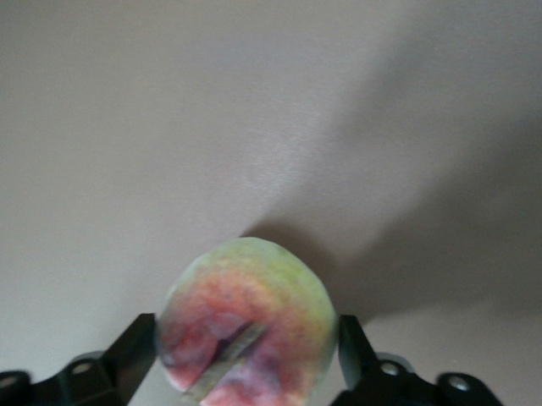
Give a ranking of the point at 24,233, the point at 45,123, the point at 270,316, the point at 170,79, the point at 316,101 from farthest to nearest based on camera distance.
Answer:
the point at 24,233
the point at 45,123
the point at 170,79
the point at 316,101
the point at 270,316

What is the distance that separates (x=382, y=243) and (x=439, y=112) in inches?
2.51

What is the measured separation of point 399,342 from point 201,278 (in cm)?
10.5

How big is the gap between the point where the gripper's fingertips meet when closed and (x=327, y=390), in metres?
0.064

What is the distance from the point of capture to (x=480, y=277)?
0.478ft

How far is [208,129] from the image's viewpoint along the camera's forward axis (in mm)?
177

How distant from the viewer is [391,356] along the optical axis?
157 mm

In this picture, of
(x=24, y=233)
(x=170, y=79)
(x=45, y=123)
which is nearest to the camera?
(x=170, y=79)

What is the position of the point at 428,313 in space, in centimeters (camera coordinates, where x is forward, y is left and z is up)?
(15.6, -7.4, -5.2)

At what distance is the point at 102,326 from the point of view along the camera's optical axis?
9.29 inches

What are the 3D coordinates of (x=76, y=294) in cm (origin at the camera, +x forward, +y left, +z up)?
(23.8, 14.4, -6.6)

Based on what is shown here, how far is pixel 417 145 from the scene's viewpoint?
0.144 metres

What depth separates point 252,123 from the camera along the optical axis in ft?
0.550

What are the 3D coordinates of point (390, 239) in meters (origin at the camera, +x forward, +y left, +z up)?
(0.156, -0.056, -0.017)

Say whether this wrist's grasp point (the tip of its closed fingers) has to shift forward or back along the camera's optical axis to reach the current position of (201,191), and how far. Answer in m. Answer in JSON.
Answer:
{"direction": "forward", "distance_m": 0.022}

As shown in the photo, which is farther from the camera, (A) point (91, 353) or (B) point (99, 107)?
(A) point (91, 353)

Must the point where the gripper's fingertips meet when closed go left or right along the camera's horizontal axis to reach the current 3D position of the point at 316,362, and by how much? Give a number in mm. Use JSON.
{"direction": "right", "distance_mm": 28}

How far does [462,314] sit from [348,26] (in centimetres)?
14.1

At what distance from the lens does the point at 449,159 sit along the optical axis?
141 millimetres

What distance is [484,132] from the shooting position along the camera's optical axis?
0.441ft

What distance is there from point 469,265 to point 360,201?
5.6 cm

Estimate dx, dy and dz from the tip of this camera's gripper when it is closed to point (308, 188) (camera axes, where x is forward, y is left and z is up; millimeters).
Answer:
(1, -29, 68)

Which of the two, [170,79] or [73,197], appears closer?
[170,79]

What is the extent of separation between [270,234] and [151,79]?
10.9 cm

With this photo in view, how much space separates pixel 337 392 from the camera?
0.182 m

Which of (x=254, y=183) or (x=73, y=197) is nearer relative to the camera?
(x=254, y=183)

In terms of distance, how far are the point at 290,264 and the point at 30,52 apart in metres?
0.214
